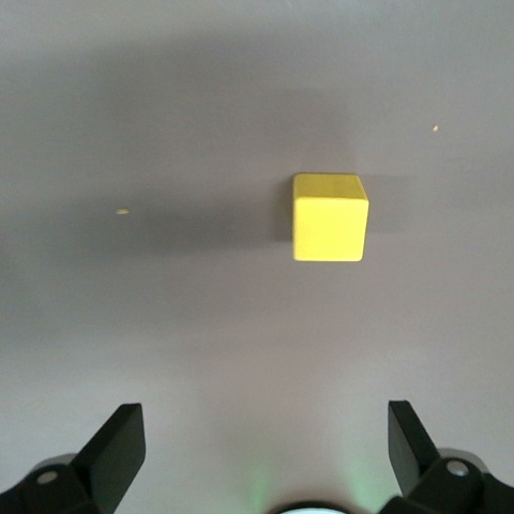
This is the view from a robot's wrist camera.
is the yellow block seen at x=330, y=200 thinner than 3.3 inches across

yes

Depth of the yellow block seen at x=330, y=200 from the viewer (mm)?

263 millimetres

